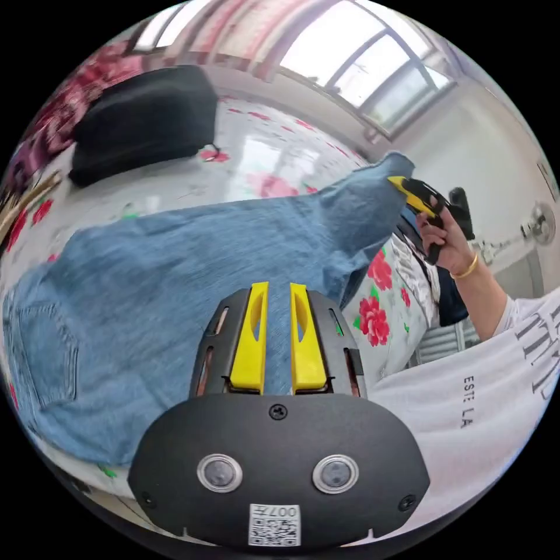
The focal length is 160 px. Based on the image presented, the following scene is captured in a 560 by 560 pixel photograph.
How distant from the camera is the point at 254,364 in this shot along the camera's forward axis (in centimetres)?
6.8

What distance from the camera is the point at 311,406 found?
48 mm

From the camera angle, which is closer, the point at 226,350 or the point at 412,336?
the point at 226,350

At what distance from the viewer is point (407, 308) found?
0.53 m

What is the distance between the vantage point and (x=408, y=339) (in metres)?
0.46

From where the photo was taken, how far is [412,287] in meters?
0.61

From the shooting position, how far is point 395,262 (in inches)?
24.14

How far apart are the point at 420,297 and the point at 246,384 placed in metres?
0.87

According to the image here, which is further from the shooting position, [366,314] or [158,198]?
[366,314]

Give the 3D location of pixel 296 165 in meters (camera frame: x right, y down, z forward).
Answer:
(0.054, -0.473, 0.552)

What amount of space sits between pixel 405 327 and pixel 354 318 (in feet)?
1.00

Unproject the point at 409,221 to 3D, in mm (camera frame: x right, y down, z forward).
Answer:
(829, -417, 838)

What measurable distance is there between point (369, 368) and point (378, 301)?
19.8cm

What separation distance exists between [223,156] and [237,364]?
21.23 inches

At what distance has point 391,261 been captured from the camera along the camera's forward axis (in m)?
0.59

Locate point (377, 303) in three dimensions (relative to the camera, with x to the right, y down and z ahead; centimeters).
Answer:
(27.4, 5.1, 42.5)

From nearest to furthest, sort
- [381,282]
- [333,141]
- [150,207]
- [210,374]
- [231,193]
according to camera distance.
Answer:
[210,374] < [150,207] < [231,193] < [381,282] < [333,141]

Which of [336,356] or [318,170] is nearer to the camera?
[336,356]

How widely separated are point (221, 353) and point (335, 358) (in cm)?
5.4

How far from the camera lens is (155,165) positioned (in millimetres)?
258

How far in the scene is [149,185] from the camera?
238 millimetres

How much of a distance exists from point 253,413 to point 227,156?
57.2 cm

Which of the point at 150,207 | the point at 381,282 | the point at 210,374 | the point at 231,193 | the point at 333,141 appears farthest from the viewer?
the point at 333,141
